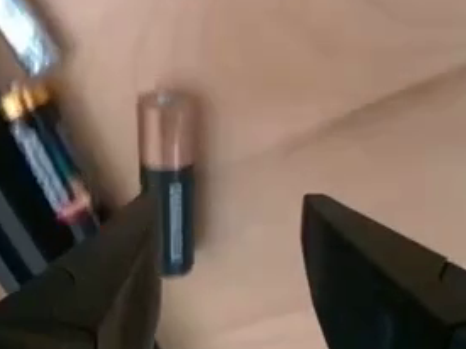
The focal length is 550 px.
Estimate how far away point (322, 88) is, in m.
0.129
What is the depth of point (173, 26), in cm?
13.4
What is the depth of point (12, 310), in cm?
6.2
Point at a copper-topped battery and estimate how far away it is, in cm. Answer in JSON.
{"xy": [165, 107], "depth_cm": 13.0}
